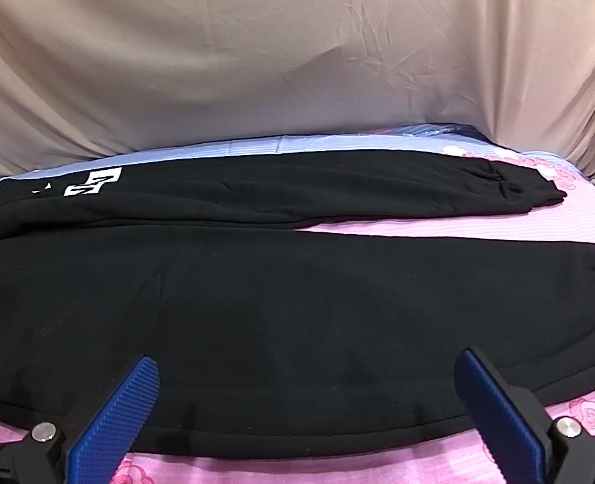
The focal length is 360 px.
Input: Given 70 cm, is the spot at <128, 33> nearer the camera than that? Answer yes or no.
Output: yes
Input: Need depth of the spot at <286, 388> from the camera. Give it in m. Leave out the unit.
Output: 0.166
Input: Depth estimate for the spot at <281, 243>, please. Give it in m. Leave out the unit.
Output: 0.270
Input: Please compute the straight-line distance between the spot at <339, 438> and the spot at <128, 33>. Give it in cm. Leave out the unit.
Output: 47.1
